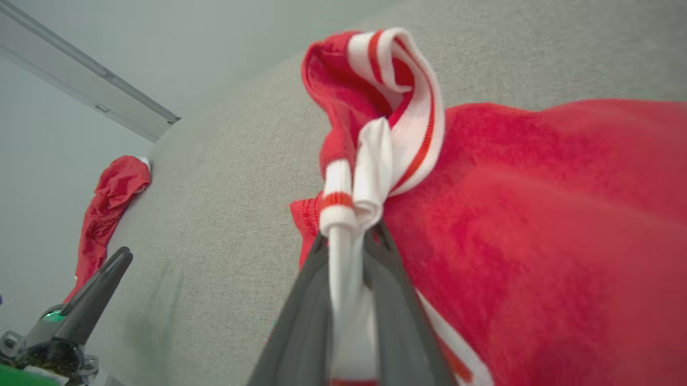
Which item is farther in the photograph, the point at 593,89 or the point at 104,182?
the point at 104,182

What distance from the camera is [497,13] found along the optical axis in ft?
0.750

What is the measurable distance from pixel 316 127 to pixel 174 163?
272 mm

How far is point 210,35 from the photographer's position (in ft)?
2.356

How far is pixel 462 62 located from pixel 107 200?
587mm

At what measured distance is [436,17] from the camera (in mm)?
269

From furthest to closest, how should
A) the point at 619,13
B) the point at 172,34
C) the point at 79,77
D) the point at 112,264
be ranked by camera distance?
the point at 79,77 > the point at 172,34 > the point at 112,264 > the point at 619,13

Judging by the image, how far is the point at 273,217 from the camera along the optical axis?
0.774ft

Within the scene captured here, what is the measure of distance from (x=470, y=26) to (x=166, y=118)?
122.2 centimetres

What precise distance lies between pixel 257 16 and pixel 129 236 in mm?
578

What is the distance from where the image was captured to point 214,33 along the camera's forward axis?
71.0cm

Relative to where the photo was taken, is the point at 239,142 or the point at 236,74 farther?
the point at 236,74

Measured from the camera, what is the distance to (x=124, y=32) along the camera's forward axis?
74.9cm

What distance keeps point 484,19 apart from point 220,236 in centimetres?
32.2

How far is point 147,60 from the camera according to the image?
0.833m

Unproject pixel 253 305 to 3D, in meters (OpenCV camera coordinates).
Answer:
(-0.070, 0.090, 0.209)

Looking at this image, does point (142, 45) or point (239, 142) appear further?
point (142, 45)

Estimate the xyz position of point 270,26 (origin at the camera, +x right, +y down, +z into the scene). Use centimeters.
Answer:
(-17.8, -42.3, 66.4)

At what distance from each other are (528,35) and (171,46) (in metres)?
0.921

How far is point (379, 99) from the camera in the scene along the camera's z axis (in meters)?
0.117

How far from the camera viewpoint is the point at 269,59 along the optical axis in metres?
0.749

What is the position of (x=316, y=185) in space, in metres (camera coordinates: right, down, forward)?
(-0.021, -0.006, 0.227)

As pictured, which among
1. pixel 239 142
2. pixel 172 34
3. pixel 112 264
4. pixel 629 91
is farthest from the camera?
pixel 172 34
